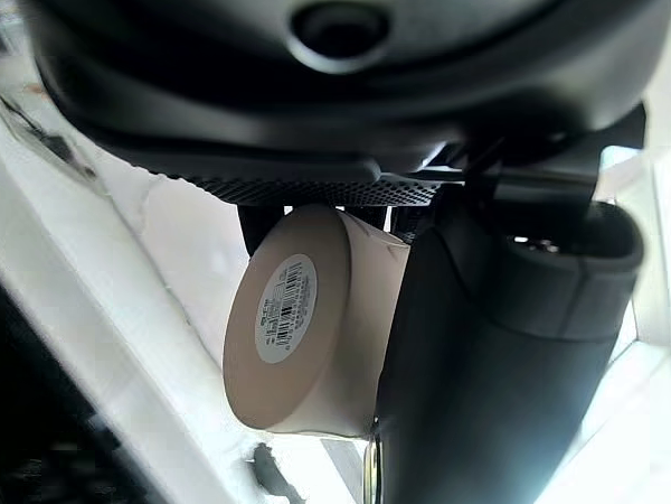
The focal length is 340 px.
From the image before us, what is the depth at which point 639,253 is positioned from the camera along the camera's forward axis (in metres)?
0.053

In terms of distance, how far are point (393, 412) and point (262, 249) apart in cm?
7.5

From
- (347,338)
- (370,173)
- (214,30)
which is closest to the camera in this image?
(214,30)

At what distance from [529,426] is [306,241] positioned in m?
0.072

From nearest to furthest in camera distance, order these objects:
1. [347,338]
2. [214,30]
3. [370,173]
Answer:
[214,30] → [370,173] → [347,338]

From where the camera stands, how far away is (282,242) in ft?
0.383

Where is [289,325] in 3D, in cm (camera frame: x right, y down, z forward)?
(-1.4, 2.2, 10.1)

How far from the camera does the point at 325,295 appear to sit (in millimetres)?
92

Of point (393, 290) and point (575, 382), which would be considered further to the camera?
point (393, 290)

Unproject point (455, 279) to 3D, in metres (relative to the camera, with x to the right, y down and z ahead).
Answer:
(0.021, 0.005, 0.057)

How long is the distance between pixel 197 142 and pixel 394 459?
0.252 feet

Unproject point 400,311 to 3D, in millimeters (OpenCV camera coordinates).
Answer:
(14, 13, 73)

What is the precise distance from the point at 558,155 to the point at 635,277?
0.023 meters

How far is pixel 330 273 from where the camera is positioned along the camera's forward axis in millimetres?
91

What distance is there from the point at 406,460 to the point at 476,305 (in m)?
0.042

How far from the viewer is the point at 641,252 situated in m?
0.054

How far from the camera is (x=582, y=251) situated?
5.1cm

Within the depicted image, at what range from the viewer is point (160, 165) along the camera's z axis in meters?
0.071

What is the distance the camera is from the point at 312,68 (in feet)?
0.157

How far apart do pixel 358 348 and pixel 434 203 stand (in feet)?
0.136

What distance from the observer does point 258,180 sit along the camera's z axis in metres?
0.082

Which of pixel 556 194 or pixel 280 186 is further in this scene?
pixel 280 186

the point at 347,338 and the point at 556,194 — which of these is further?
the point at 347,338
